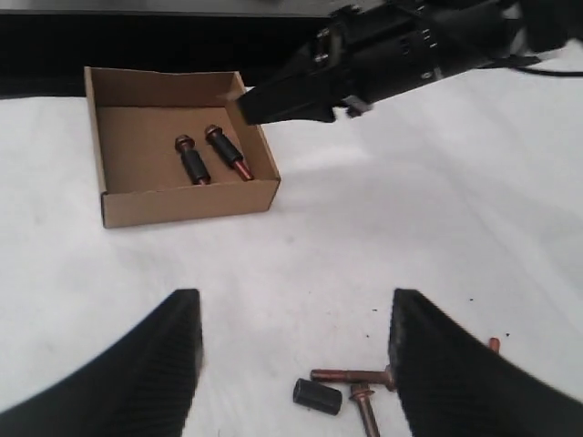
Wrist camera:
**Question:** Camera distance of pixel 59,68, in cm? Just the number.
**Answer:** 49.6

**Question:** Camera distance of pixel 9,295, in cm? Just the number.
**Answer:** 32.9

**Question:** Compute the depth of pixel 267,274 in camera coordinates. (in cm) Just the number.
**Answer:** 39.9

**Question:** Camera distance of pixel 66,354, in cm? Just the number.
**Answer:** 31.6

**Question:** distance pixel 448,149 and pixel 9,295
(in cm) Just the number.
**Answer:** 50.3

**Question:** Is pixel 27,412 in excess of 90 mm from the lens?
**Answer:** no

